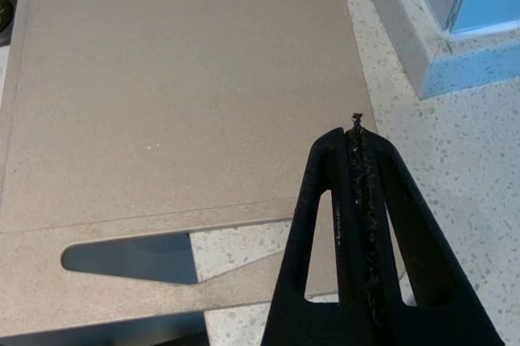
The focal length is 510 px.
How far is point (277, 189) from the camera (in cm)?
31.6
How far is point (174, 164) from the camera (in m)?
0.325
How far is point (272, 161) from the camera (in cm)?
32.4
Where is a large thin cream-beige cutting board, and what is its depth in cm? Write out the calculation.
Pixel: (184, 67)
Endpoints: (0, 118), (365, 88)
Span in the image = √((365 - 0)² + (118 - 88)²) = 366 px
Actual span ≈ 24.9 cm
Distance from the camera = focal length × actual span / span in the image = 510 × 24.9 / 366 = 34.7 cm
